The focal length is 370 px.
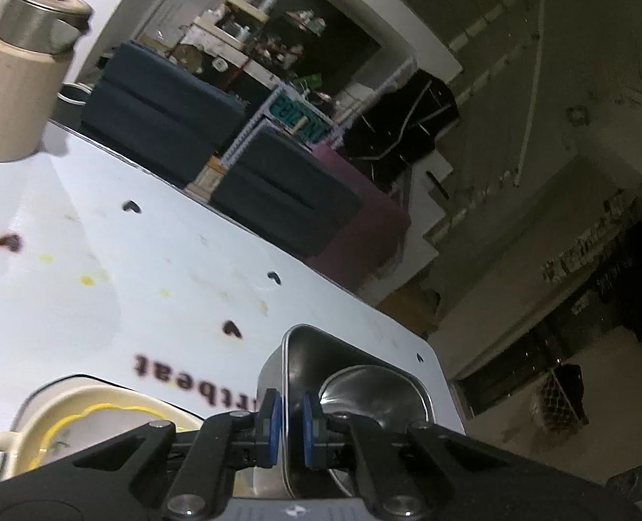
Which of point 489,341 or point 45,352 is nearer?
point 45,352

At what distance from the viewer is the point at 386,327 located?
793 mm

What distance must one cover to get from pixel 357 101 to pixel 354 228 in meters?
0.767

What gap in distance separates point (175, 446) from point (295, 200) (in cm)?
95.4

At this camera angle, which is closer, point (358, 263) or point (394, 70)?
point (394, 70)

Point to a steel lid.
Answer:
[36, 24]

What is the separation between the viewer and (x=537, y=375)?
2261 millimetres

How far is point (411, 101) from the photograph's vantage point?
74.05 inches

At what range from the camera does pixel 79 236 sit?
35.8 cm

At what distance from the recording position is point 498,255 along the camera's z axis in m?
2.876

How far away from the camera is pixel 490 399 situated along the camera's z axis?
2.489m

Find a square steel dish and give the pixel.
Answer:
(307,363)

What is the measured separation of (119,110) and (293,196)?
528 millimetres

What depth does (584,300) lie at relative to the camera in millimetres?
2058

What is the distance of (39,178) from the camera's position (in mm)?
362

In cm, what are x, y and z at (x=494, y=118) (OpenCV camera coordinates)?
(109.8, -93.0, 201.6)

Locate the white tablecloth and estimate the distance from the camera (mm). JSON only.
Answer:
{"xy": [100, 259], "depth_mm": 360}

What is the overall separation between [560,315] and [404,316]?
4.348ft

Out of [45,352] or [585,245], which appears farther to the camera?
[585,245]

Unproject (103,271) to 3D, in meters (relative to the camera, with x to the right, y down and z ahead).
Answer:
(-0.239, 0.005, 0.353)
